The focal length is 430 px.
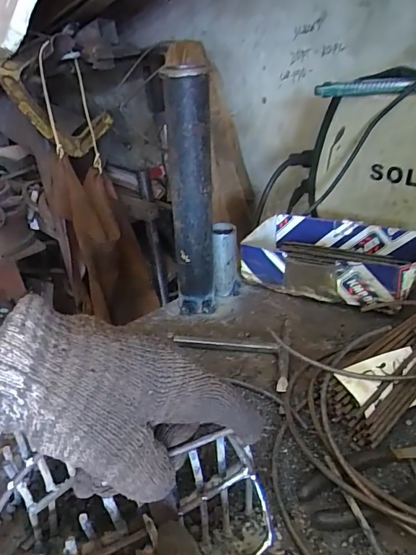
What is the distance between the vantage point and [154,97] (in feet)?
4.107

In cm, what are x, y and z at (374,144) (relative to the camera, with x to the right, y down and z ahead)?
(25.6, -20.4, 68.4)

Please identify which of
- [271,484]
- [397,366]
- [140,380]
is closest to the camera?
[140,380]

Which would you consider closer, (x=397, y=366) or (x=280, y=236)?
(x=397, y=366)

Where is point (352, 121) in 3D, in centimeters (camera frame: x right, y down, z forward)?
(22.7, -24.5, 70.2)

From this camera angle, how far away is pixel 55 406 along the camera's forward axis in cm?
19.4

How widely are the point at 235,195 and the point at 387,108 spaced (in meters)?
0.506

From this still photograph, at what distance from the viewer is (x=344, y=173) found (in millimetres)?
716

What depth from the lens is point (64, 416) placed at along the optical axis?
194mm

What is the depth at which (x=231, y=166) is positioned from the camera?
3.491 ft

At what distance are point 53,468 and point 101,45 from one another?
37.21 inches

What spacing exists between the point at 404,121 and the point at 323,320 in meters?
0.327

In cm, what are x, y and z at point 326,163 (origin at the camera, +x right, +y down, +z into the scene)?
(20.6, -19.7, 77.2)

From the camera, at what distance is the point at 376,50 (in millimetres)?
877

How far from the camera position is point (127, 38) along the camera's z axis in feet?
4.821

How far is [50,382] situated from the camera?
0.638 feet

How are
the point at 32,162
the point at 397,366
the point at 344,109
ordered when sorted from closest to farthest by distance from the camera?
the point at 397,366 < the point at 344,109 < the point at 32,162

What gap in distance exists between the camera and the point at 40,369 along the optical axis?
0.195 metres

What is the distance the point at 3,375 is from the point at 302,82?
39.91 inches

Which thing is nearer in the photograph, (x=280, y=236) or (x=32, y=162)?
(x=280, y=236)

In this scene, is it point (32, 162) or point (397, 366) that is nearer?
point (397, 366)

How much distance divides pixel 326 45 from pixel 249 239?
1.833ft

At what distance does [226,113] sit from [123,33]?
58.3 cm
